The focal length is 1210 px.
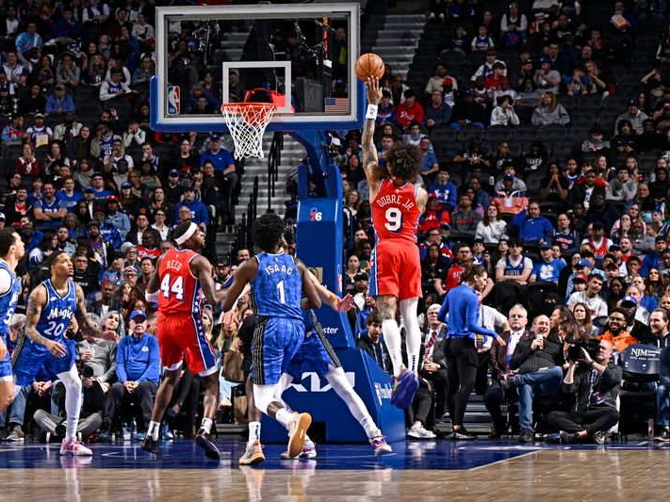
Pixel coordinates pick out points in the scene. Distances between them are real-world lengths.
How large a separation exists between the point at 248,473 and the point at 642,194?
11.0 meters

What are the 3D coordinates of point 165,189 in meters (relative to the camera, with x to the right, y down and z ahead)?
(-2.88, -1.04, 20.46)

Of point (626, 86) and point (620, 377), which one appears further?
point (626, 86)

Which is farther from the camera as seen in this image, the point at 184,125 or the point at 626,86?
the point at 626,86

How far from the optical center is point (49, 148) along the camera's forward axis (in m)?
21.5

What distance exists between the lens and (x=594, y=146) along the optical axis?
20.3 m

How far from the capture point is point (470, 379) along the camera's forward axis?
14.3 meters

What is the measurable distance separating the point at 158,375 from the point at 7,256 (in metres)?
4.81

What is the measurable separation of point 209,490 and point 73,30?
18.7 m

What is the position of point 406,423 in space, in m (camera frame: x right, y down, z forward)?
(0.88, 2.13, 14.89)

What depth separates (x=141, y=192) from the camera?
66.3 ft

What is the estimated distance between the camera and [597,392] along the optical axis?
13.7 m

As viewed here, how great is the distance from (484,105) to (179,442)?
10.4 metres

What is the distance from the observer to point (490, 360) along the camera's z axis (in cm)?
1529

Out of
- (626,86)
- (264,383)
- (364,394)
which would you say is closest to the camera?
(264,383)

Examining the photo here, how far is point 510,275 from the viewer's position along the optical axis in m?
17.4

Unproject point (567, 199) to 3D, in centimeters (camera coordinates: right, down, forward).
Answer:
(368, -82, 1911)

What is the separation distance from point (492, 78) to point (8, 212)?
29.4 feet

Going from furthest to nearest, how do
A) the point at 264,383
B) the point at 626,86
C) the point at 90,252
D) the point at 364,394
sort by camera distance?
the point at 626,86, the point at 90,252, the point at 364,394, the point at 264,383

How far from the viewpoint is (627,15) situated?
23.4m

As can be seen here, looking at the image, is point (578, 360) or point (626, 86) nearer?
point (578, 360)

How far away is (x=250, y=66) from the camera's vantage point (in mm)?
12738

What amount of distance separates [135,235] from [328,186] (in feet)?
23.0
